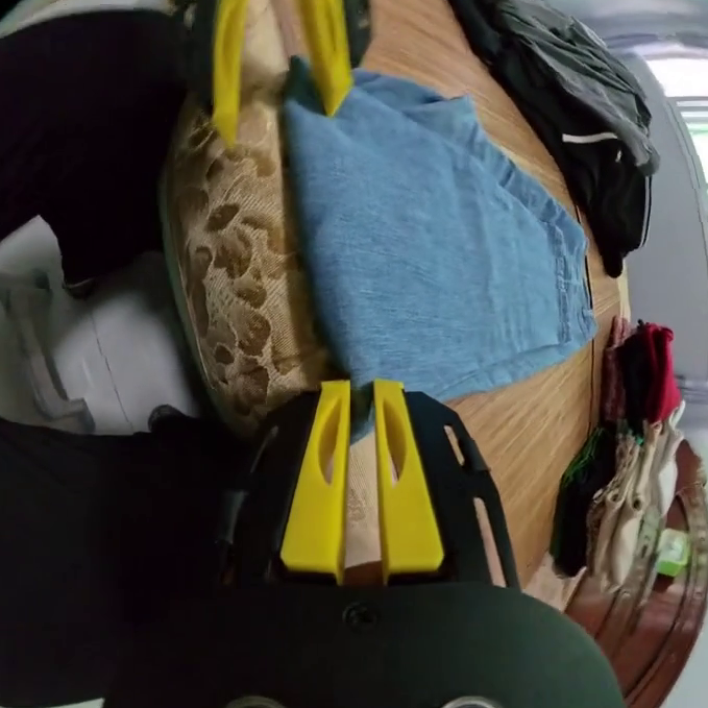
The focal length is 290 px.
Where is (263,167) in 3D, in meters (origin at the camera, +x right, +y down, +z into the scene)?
(-0.059, -0.121, 0.165)

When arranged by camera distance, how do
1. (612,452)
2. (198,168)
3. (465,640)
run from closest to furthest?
(465,640)
(198,168)
(612,452)

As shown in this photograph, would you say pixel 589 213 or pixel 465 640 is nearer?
pixel 465 640

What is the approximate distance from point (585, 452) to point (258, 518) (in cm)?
79.4

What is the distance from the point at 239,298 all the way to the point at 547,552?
32.54 inches

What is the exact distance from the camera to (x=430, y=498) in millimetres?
69

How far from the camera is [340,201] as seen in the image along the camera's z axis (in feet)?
0.55

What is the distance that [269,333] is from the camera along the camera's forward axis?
18.4 centimetres

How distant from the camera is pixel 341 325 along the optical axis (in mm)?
172

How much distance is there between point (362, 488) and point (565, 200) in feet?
2.22

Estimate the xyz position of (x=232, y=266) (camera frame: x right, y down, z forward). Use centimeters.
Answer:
(-8.0, -5.9, 18.1)

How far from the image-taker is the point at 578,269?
0.42 metres

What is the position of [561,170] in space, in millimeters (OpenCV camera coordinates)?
(436, -419, 472)

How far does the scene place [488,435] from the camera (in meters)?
0.29

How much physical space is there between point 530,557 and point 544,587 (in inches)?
6.38

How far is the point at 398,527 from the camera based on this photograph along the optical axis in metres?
0.06

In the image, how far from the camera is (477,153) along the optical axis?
10.07 inches

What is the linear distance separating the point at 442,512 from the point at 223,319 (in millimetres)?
185

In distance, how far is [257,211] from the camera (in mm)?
170

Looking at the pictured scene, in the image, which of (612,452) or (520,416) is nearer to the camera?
(520,416)

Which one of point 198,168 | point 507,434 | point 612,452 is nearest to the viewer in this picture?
point 198,168

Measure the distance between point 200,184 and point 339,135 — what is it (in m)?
0.10

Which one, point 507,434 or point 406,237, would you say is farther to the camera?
point 507,434
